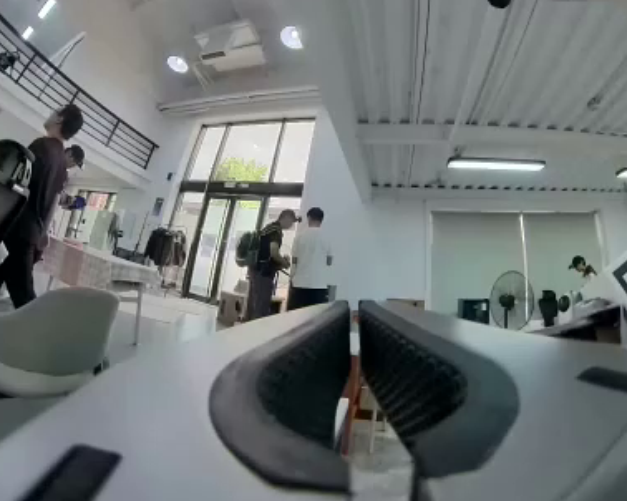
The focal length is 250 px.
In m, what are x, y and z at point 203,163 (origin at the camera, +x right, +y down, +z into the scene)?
(-2.898, -2.108, 6.004)

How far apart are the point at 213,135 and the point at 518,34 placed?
6.824 metres

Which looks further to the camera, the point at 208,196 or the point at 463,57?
the point at 208,196

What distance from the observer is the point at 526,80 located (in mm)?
1303

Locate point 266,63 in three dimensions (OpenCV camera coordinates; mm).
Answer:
(-1245, -4217, 4738)

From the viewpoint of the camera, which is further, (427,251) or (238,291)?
(238,291)

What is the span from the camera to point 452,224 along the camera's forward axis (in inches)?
154.58

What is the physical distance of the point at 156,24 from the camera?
402.9 centimetres

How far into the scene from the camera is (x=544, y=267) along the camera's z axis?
343.9 centimetres

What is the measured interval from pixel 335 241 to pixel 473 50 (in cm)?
348.4

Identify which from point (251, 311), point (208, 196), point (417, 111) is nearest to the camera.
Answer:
point (417, 111)

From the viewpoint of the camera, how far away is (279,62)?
4.719m

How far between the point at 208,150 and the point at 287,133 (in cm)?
229.2

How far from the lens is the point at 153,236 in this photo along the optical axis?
519.6 centimetres

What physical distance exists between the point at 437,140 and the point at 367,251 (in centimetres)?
234.1

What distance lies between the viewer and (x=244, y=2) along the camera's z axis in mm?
3488

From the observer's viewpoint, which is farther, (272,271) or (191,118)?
(191,118)

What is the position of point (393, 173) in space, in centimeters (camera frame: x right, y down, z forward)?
(124.0, -116.4, 358.8)

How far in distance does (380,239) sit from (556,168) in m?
3.085

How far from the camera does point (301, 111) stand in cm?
504.2

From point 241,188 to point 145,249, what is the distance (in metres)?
2.613

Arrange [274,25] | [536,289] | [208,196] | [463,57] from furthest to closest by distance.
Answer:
[208,196]
[274,25]
[536,289]
[463,57]

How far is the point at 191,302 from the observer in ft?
16.410
